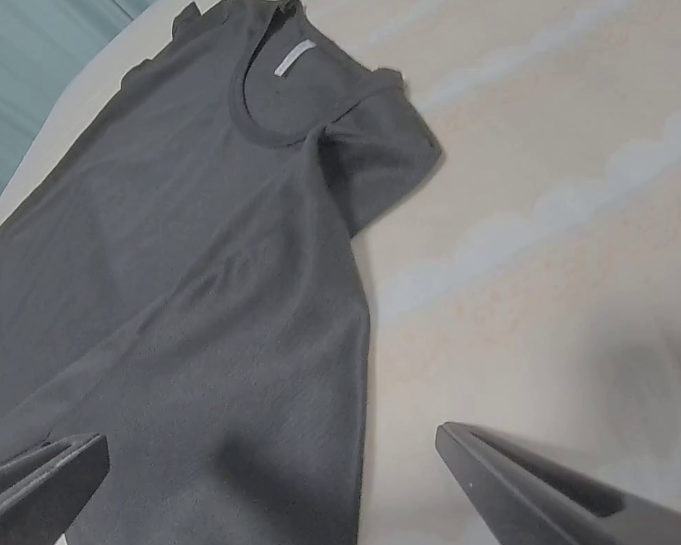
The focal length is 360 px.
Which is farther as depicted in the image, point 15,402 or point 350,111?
point 15,402

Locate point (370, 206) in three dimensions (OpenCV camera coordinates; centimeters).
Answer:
(1.1, -2.4, 13.4)

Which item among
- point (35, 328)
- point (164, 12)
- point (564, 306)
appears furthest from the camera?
point (164, 12)

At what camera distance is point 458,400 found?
9.7 cm

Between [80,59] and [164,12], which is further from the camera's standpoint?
[80,59]

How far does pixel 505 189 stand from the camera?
0.389ft

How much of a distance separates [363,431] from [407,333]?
1.27 inches

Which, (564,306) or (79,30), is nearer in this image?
(564,306)

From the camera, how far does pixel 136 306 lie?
178mm

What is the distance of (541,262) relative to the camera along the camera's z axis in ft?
0.340

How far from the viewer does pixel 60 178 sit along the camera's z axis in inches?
14.17

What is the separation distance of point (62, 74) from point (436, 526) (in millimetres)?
2172

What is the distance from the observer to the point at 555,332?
0.094 m

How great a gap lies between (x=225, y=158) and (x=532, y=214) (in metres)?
0.164

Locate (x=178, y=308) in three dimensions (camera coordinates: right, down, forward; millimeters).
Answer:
(-74, 17, 155)

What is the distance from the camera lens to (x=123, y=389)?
145mm

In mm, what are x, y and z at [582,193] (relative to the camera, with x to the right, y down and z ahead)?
(78, -24, 106)

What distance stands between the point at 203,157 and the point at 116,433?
0.554 ft

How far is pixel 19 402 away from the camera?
19.4 centimetres

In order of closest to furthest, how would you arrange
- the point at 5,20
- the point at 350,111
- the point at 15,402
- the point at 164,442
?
the point at 164,442
the point at 350,111
the point at 15,402
the point at 5,20

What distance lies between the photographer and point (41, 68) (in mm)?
1253

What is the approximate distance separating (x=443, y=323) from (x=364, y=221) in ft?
0.157

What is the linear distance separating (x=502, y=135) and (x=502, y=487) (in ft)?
0.379
